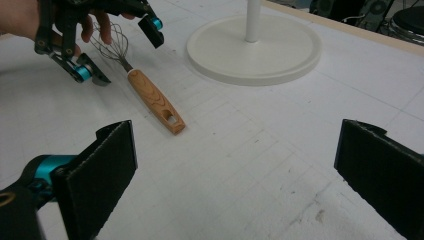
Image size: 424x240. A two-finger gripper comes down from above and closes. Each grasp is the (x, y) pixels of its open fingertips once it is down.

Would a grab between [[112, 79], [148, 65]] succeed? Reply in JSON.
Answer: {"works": false, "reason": "misses"}

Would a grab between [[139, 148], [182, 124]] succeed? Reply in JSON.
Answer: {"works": false, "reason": "off_balance"}

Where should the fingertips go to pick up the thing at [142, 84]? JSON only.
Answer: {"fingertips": [[137, 109], [170, 93]]}

